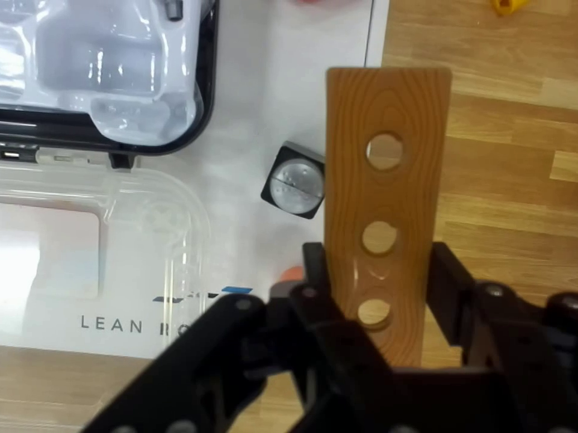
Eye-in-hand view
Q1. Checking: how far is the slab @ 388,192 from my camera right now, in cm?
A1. 15.1 centimetres.

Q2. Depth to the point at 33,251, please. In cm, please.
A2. 31.4 centimetres.

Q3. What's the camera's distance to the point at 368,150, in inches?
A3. 5.8 inches.

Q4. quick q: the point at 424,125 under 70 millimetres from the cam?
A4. No.

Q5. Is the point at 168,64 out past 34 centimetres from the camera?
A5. No.

